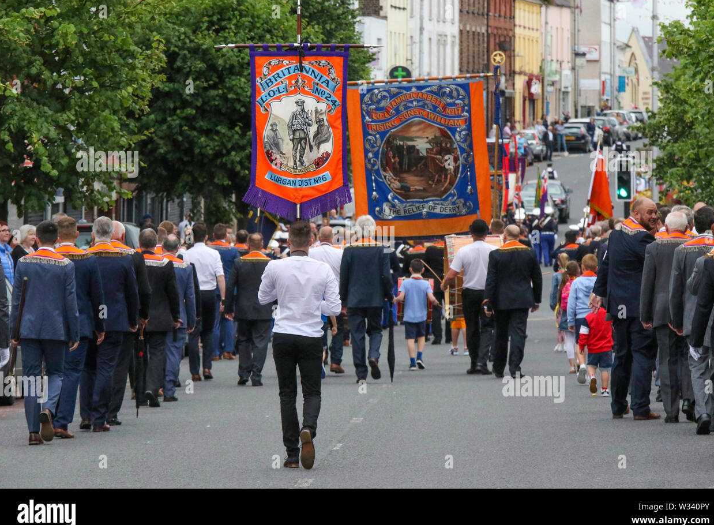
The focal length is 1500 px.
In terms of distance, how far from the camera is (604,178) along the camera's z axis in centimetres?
2558

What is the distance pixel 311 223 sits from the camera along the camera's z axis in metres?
22.9

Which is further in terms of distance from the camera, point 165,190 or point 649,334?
point 165,190

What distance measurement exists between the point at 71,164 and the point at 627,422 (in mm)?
11303

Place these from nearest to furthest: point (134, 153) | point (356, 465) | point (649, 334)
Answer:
point (356, 465) < point (649, 334) < point (134, 153)

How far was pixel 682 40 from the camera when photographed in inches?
920

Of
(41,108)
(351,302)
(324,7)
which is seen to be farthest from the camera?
(324,7)

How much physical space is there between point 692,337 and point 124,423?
556 cm

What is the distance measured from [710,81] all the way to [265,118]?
23.5ft

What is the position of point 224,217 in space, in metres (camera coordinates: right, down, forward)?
(-3.05, -1.03, 34.36)

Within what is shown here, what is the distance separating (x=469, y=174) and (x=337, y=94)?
8.02 ft

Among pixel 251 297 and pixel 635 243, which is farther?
pixel 251 297

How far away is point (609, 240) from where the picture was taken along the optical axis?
539 inches

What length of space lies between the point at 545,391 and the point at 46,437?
6342 mm

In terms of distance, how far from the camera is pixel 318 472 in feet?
35.3

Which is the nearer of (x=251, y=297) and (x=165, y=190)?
(x=251, y=297)

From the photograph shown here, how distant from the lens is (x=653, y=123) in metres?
35.3

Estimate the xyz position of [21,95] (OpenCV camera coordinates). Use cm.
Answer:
(-488, -243, 2180)

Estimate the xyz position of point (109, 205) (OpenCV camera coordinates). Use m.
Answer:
(-3.76, -0.86, 22.75)

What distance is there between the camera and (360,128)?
2269 centimetres

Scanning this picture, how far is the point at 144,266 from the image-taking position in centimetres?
1381

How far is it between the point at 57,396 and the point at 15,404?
382 cm

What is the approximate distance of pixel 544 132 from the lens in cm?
7897
